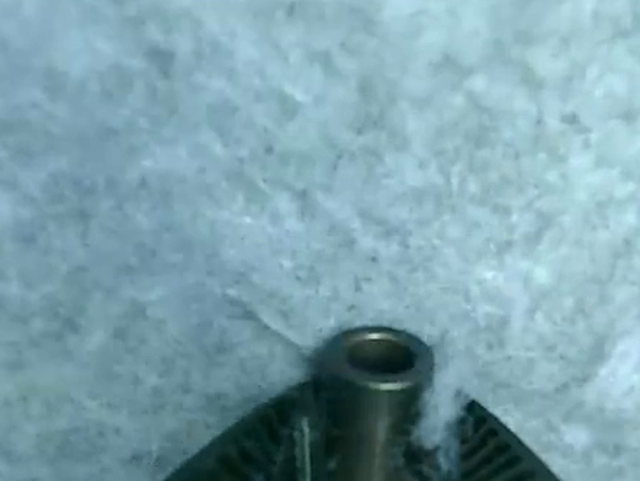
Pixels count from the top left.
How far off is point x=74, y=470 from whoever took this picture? 12.7 cm or so.
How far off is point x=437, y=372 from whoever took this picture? 10.8 cm or so.
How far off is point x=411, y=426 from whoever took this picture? 10.2 cm or so.
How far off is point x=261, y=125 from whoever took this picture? 9.5 cm or so.
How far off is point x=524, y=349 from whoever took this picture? 10.5 cm or so.
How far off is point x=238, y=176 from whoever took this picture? 9.9 cm or so.
